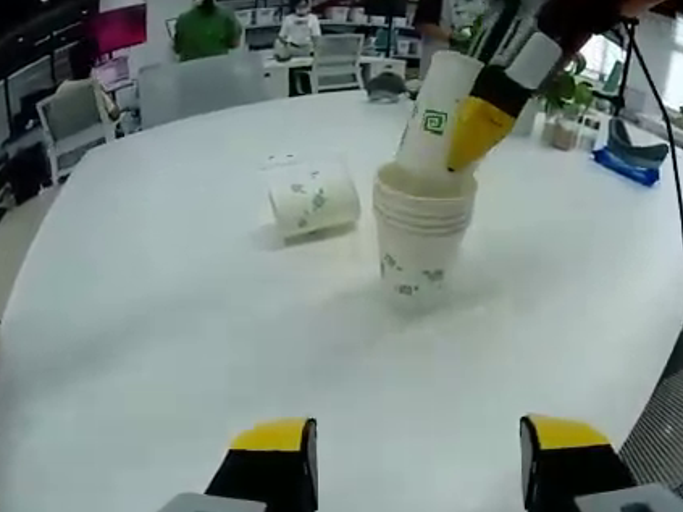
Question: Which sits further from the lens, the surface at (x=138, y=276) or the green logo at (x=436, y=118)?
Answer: the surface at (x=138, y=276)

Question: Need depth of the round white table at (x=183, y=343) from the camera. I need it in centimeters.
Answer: about 25.6 centimeters

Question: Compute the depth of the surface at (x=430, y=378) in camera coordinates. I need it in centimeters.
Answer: about 22.1 centimeters

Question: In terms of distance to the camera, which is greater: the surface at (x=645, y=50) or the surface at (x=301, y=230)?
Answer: the surface at (x=645, y=50)

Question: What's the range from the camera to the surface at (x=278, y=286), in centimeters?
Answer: about 30.7 centimeters

